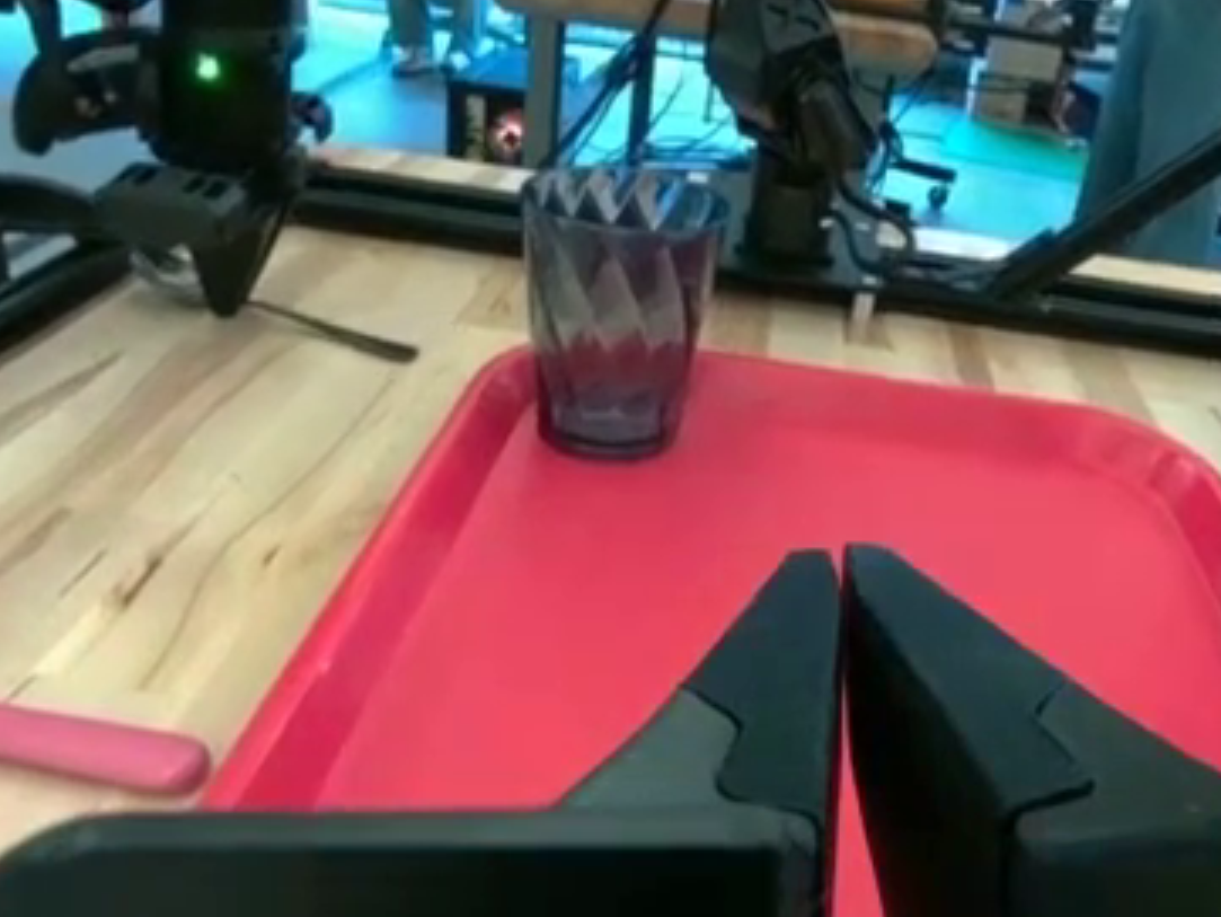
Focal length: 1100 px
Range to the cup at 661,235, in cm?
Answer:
approximately 44.6cm
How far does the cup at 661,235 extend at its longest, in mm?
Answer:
approximately 135mm
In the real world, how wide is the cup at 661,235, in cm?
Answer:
approximately 7.5cm
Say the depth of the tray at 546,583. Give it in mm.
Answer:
approximately 413mm
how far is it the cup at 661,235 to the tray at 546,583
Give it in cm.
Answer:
approximately 14.6cm
